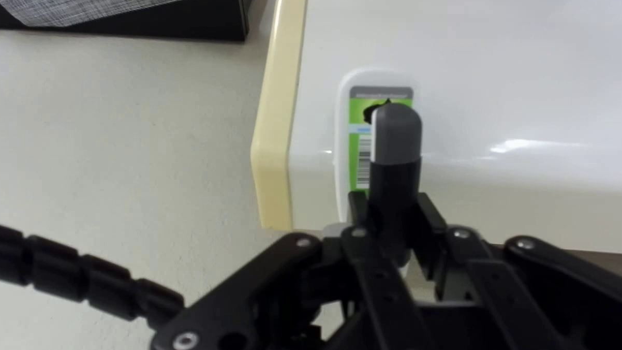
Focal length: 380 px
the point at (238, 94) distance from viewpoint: 56.6cm
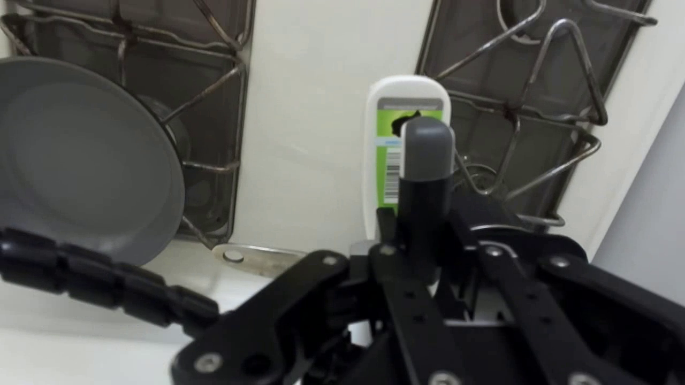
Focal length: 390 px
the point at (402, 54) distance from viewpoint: 40.2cm
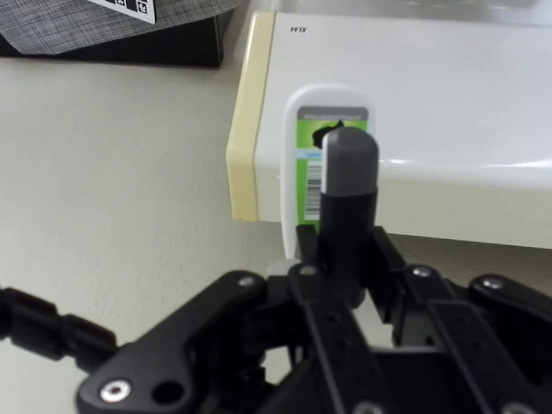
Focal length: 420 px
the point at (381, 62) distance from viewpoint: 33.9cm
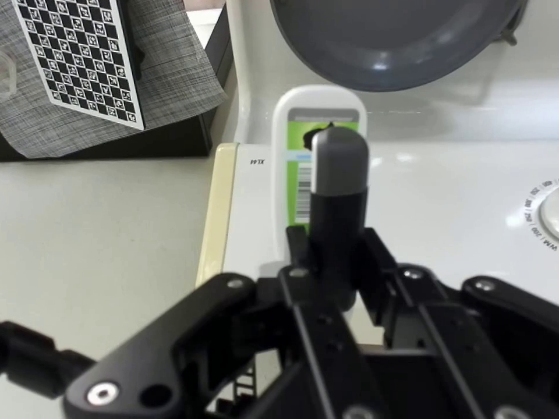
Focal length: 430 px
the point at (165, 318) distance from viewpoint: 10.3cm
